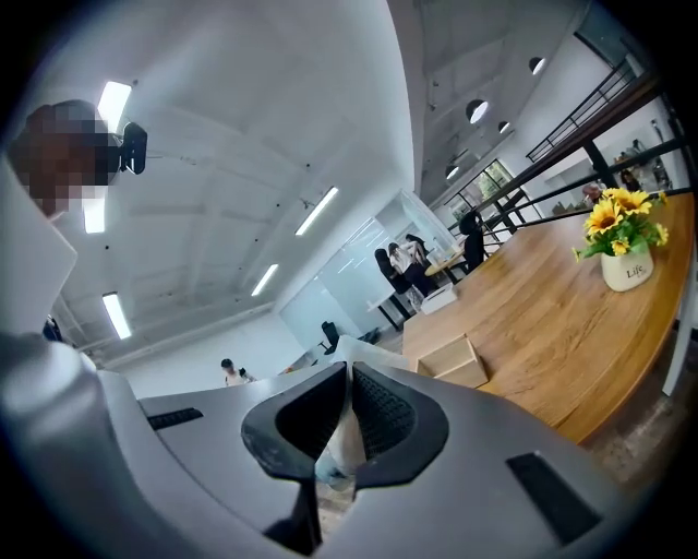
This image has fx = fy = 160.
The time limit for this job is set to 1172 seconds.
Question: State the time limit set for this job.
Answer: The time limit is 1172 seconds.

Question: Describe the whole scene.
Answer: A gripper with dark jaws is in the foreground, next to a wooden table that holds a pot of flowers and an open wooden box. Behind it is a bright room with white walls, ceiling lights, glass partitions and a black railing. A few people are in the background, and a person with a blurred face is at the left edge.

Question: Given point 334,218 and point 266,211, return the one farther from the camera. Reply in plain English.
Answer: Between point 266,211 and point 334,218, the one that lies farther from the camera is point 334,218.

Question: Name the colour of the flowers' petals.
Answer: The petals are yellow.

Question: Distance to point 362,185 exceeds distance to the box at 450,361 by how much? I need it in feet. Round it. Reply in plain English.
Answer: The difference in camera distance, point 362,185 minus the box at 450,361, is 11 ft.

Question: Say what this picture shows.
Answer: It shows a wide-angle view from a gripper beside a wooden table in a bright indoor room with people in the background.

